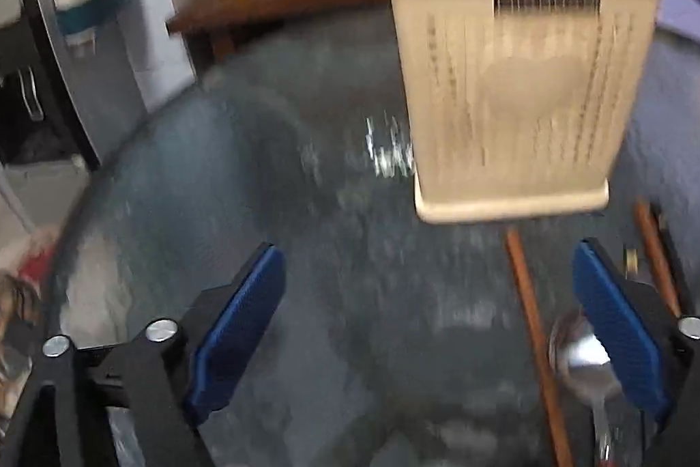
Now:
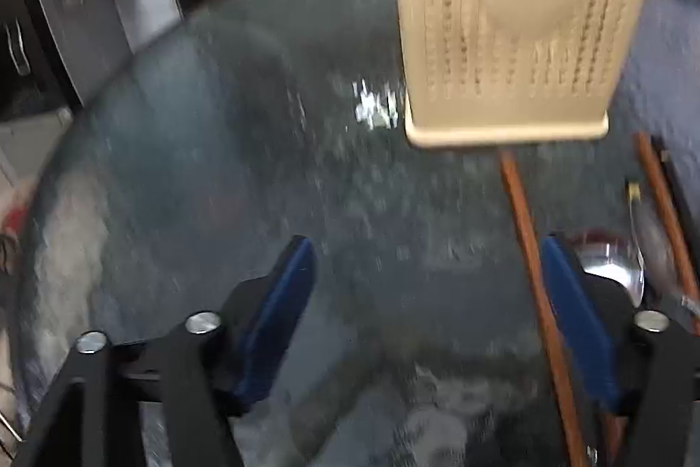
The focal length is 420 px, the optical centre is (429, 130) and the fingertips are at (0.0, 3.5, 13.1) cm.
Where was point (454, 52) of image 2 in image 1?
[460, 137]
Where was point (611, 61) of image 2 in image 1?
[609, 137]
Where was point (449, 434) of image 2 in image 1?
out of view
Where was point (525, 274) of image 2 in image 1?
[528, 341]
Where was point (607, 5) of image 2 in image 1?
[604, 87]
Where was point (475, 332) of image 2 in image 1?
[483, 394]
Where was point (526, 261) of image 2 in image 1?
[528, 329]
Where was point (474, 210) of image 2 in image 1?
[480, 282]
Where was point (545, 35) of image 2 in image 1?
[545, 117]
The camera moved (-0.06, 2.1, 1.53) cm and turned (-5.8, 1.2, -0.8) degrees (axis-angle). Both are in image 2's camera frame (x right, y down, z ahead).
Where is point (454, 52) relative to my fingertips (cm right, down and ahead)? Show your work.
Same point in image 1: (460, 137)
Lens distortion: small
Corrected for the turn = (460, 137) rotated by (5.8, -1.2, 0.8) degrees = (451, 95)
Disparity in y = 95 - 52 = 43 px
Pixels from centre = 95 - 130 = -35 px
Depth = (focal length * move down - pixels from centre * move ahead) / disparity = (420 * 2.1 - (-35) * 1.53) / 43 = (882 - (-53.55)) / 43 = 935.55 / 43 = 21.8 cm
Right of the camera = (x - centre x) * depth / focal length = (454 - 429) * 21.8 / 420 = 1.3 cm
Down from the camera = (y - centre y) * depth / focal length = (52 - 130) * 21.8 / 420 = -4.0 cm
From the fingertips = (right, down, depth) - fingertips = (1.3, -4.0, 21.8) - (0.0, 3.5, 13.1) = (1.3, -7.5, 8.7) cm
Between the fingers? no
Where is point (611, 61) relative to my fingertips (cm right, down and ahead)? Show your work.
Same point in image 1: (609, 137)
Lens distortion: too large to triangulate
Estimated depth: about 22.2 cm
Right of the camera: about 10.4 cm
Down from the camera: about -3.9 cm
From the fingertips = (right, down, depth) - fingertips = (10.4, -3.9, 22.2) - (0.0, 3.5, 13.1) = (10.4, -7.4, 9.1) cm
Between the fingers? no
